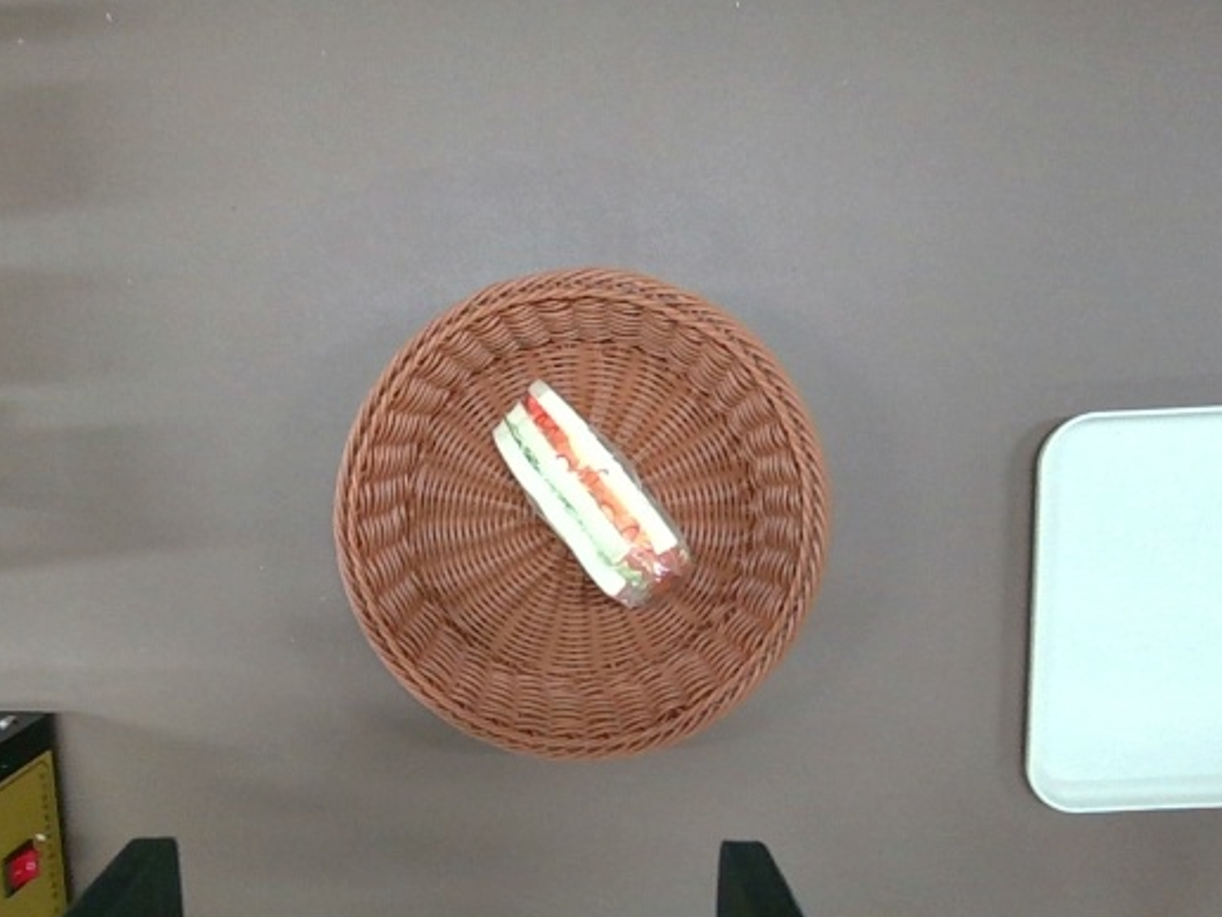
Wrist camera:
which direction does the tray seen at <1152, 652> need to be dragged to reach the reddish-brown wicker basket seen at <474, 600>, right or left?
Left

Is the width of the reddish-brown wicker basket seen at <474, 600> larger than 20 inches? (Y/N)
N

